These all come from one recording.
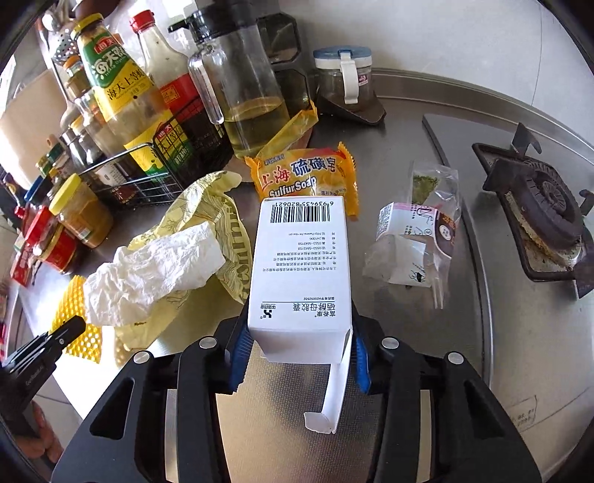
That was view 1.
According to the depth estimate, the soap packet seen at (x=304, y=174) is 185 mm from the camera.
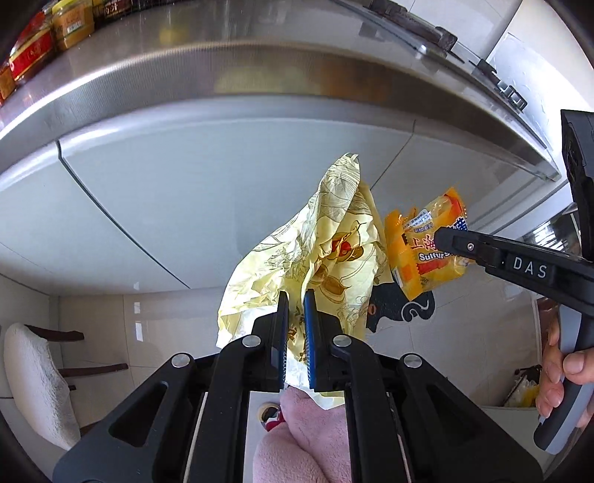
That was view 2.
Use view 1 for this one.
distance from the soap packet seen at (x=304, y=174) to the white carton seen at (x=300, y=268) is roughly 109 mm
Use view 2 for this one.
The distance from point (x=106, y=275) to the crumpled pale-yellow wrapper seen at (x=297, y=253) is 614 mm.
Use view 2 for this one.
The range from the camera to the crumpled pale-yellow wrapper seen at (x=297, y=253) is 119 mm.
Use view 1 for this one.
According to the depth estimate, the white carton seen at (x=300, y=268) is 101 mm from the camera.
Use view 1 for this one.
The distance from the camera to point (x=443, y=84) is 270 mm.
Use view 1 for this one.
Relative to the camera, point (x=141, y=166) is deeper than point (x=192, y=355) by 141 mm.
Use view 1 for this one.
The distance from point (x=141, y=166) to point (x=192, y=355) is 239 mm.
